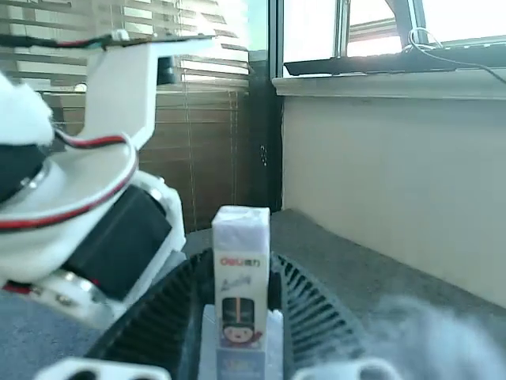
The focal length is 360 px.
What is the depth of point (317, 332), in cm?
8.8
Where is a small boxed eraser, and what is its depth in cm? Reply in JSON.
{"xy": [241, 294], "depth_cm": 11.4}
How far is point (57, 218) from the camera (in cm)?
8.5
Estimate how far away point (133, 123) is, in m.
0.121
